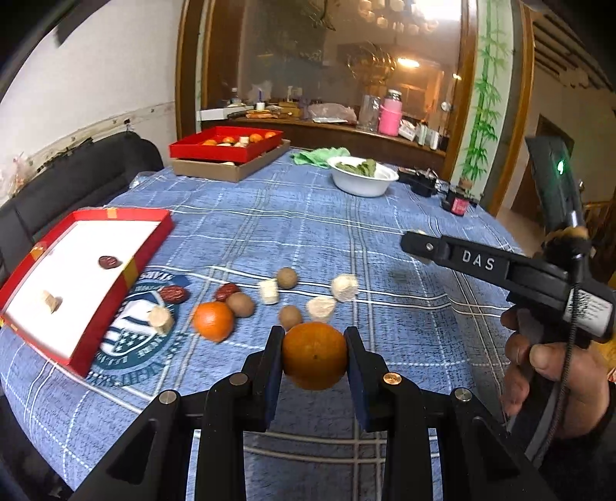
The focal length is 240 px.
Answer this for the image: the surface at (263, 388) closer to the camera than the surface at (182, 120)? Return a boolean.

true

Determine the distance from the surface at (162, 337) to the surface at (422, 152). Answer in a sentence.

Measured in 3D, the distance from the surface at (162, 337) to the surface at (422, 152) is 94.0 centimetres.

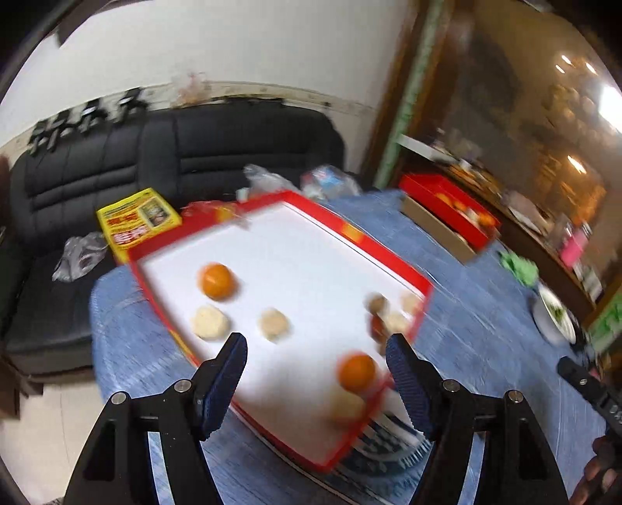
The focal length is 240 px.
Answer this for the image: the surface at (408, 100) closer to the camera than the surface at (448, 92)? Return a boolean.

false

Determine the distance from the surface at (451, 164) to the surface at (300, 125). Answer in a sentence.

Measured in 3D, the distance from the surface at (451, 164) to the surface at (300, 125) is 75.6 centimetres.

